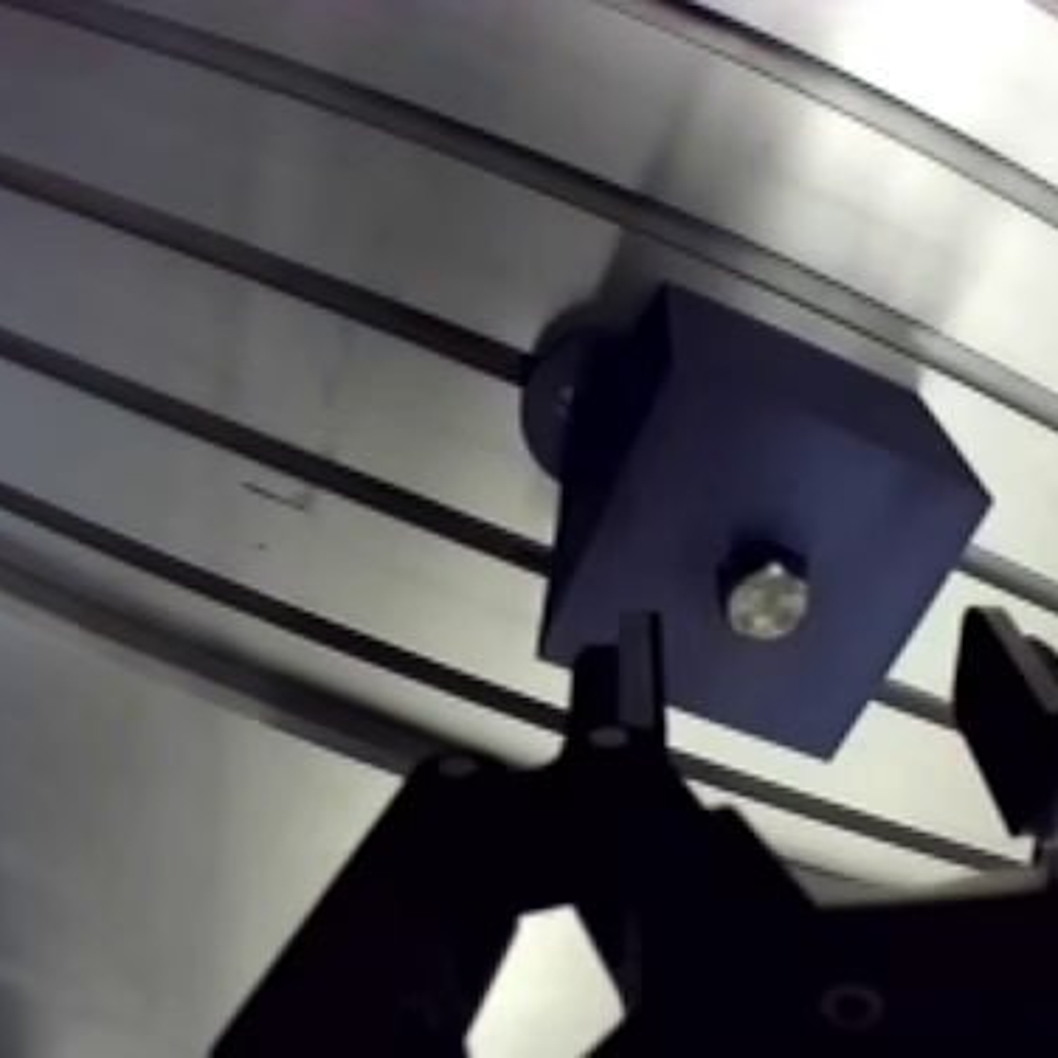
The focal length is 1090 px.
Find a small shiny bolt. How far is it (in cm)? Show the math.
Pixel: (766, 600)
Edges: (739, 631), (794, 575)
Span in the image = sqrt((794 - 739)^2 + (631 - 575)^2) = 78 px
True span ≈ 1.6 cm
Distance = focal length * true span / span in the image = 1090 * 1.6 / 78 = 22.4 cm
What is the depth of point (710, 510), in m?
0.220
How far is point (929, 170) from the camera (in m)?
0.254
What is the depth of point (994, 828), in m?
0.349
